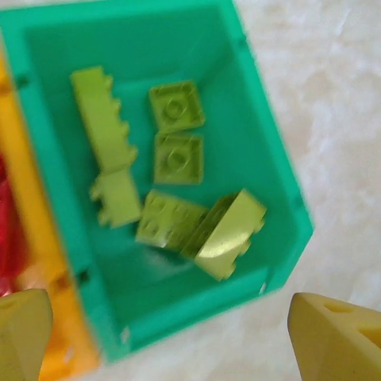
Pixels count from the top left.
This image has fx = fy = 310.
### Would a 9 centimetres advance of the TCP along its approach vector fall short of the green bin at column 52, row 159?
No

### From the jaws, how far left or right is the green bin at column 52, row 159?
5.1 centimetres to the left

